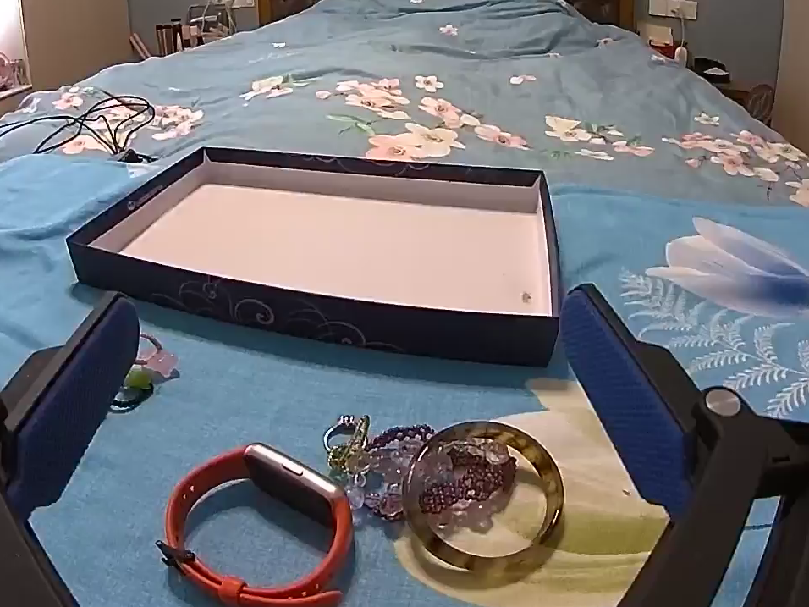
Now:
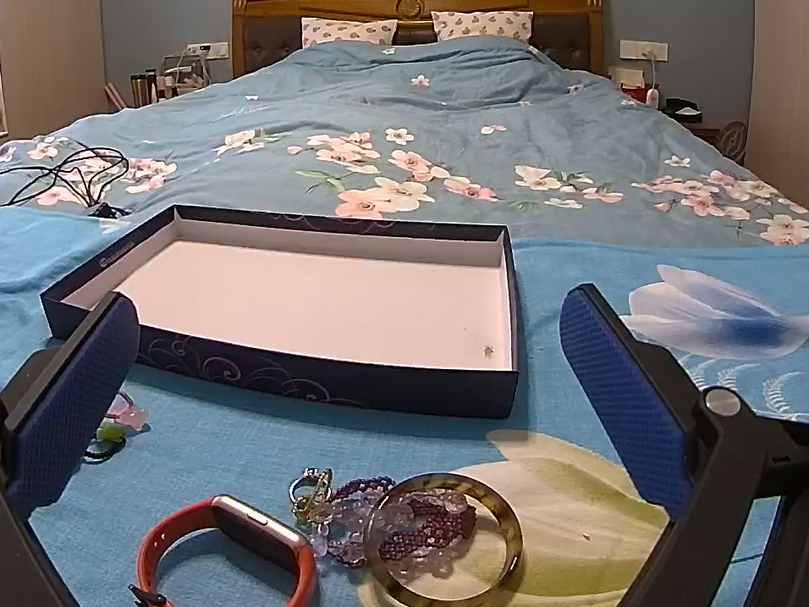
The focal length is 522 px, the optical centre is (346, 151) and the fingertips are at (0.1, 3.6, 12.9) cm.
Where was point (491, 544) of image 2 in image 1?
[531, 498]
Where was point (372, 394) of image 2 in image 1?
[410, 338]
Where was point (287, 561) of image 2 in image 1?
[322, 514]
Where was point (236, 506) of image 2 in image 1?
[270, 455]
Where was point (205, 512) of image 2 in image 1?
[237, 462]
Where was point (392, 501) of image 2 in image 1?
[431, 451]
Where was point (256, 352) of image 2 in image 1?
[291, 294]
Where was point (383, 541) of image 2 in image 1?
[422, 492]
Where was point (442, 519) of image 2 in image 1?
[482, 470]
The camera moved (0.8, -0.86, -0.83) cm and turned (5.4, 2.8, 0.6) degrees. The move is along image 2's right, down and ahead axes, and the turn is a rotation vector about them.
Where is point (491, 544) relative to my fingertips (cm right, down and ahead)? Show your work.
In image 1: (531, 498)
Lens distortion: too large to triangulate
Estimated depth ≈ 15.8 cm
Right of the camera ≈ 5.8 cm
Down from the camera ≈ 15.7 cm
From the fingertips = (right, down, depth) − fingertips = (5.8, 15.7, 15.8) − (0.1, 3.6, 12.9) = (5.7, 12.1, 2.9) cm
If I closed now, would that point be between the fingertips? no
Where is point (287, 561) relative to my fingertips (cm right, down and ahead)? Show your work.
In image 1: (322, 514)
Lens distortion: too large to triangulate
Estimated depth ≈ 14.9 cm
Right of the camera ≈ -2.2 cm
Down from the camera ≈ 15.3 cm
From the fingertips = (right, down, depth) − fingertips = (-2.2, 15.3, 14.9) − (0.1, 3.6, 12.9) = (-2.3, 11.7, 2.0) cm
If I closed now, would that point be between the fingertips? no
